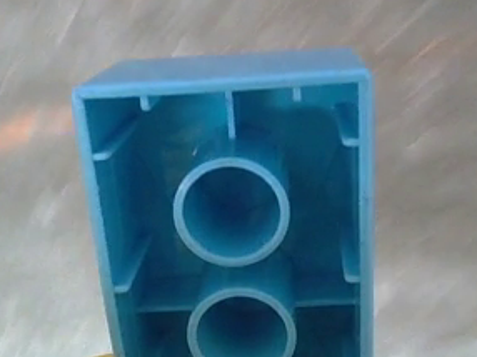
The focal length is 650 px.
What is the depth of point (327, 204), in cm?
8.2
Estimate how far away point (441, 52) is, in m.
0.189
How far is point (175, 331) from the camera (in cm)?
8.6
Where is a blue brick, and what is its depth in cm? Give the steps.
Position in the image: (230, 162)
Opposite edges: (107, 311), (370, 299)
Size in the image = sqrt((370 - 107)**2 + (311 - 299)**2) = 263 px
Physical size ~ 3.1 cm
Depth = focal length * physical size / size in the image = 650 * 3.1 / 263 = 7.7 cm
